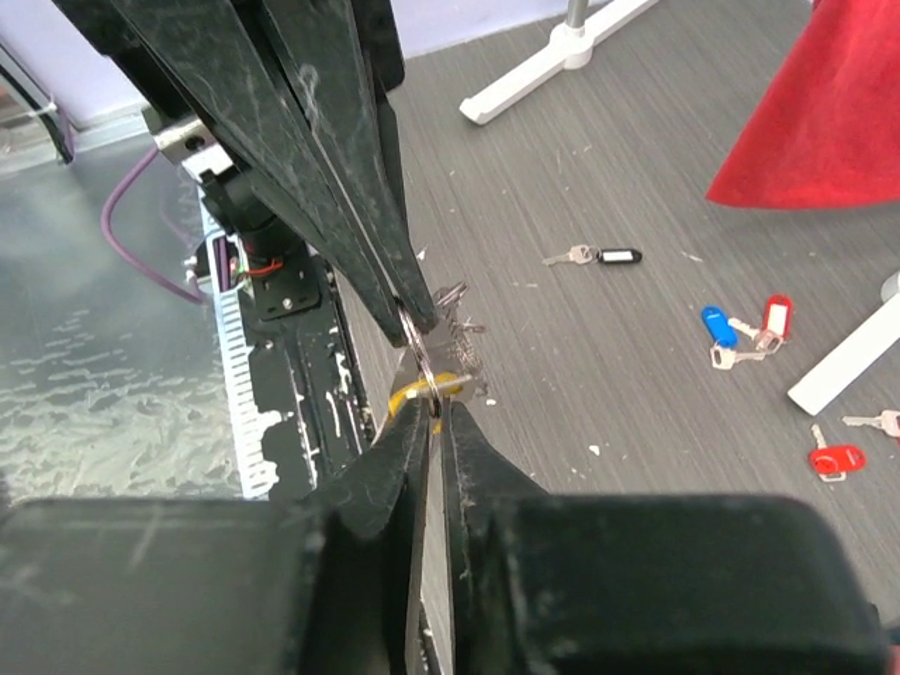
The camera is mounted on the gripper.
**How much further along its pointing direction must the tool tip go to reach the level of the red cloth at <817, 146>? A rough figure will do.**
Approximately 29 centimeters.

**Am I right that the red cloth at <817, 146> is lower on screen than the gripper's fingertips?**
No.

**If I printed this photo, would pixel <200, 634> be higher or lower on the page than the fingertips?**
Lower.

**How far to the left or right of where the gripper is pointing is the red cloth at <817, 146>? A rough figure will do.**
Right by 28 centimeters.

